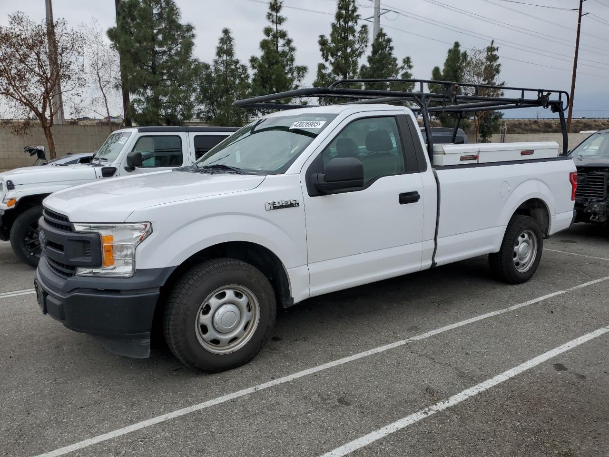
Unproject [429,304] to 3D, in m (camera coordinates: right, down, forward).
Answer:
(1.31, 0.79, 5.27)

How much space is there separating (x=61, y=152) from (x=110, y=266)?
73.8 ft

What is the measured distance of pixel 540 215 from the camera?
6066mm

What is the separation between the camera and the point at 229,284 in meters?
3.59

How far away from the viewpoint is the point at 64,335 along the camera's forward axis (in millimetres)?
4465

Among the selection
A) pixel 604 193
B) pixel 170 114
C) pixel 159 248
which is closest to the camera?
pixel 159 248

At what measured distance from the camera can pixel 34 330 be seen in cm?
462

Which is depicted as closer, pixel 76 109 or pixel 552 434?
pixel 552 434

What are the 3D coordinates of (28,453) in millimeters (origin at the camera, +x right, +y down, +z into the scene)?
(-1530, 1248, 2791)

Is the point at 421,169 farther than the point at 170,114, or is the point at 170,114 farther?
the point at 170,114

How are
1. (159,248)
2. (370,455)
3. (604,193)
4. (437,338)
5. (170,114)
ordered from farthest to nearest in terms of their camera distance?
(170,114)
(604,193)
(437,338)
(159,248)
(370,455)

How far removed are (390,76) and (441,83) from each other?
1616 cm

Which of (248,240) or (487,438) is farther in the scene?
(248,240)

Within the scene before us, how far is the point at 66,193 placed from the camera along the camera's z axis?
4.05m

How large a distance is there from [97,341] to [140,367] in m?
0.38

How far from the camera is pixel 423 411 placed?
3193 millimetres

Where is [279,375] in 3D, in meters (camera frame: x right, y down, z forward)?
(-0.18, 1.07, 3.68)

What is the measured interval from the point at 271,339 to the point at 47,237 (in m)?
1.96

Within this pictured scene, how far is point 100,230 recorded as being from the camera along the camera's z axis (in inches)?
129

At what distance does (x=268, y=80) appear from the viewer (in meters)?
17.3

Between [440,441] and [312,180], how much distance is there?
6.68 ft

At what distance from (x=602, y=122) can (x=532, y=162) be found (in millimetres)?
51409

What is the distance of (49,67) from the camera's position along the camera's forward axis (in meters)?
18.2
